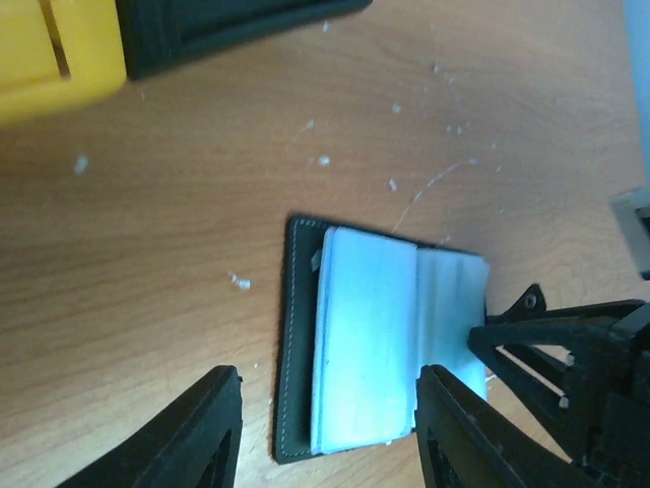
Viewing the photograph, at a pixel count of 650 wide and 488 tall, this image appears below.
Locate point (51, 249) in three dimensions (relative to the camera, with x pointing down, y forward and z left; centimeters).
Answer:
(0.1, 12.2, 8.4)

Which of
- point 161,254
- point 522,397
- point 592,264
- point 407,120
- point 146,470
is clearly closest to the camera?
point 146,470

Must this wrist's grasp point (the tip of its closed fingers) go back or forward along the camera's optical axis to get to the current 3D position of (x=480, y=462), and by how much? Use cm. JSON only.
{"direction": "back", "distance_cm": 3.4}

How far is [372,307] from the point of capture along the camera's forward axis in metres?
0.19

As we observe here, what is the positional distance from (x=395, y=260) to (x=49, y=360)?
14.7 centimetres

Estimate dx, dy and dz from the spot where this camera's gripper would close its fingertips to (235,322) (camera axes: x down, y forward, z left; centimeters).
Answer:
(-0.4, 6.2, 3.6)

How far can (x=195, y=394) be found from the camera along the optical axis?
77 millimetres

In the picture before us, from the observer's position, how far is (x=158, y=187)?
5.66 inches

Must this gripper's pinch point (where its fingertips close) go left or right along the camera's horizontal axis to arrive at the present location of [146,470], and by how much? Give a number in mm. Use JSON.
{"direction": "left", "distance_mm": 25}

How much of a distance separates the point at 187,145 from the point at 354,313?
0.10 metres

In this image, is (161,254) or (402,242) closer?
(161,254)

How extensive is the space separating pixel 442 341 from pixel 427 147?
0.383 ft

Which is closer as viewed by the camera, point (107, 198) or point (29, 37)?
point (29, 37)

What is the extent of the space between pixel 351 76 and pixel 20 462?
207 mm

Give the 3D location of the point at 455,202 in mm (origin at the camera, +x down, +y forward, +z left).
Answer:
(-28, 261, -88)

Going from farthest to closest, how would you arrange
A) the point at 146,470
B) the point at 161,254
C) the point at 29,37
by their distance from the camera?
1. the point at 161,254
2. the point at 29,37
3. the point at 146,470

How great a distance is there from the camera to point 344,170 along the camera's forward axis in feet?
0.66

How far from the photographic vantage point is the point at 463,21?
0.29m

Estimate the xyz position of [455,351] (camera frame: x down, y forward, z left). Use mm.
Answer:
(62, 231, -78)

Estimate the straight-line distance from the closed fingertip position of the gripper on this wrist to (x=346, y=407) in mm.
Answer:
86

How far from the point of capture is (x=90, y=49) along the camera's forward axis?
0.10m

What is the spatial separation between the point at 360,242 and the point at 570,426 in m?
0.13

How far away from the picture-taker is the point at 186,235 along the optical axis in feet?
0.49

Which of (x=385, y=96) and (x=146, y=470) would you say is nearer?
(x=146, y=470)

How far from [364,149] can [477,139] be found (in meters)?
0.12

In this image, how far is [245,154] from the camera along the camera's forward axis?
16.7 centimetres

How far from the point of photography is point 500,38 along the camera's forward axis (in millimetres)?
321
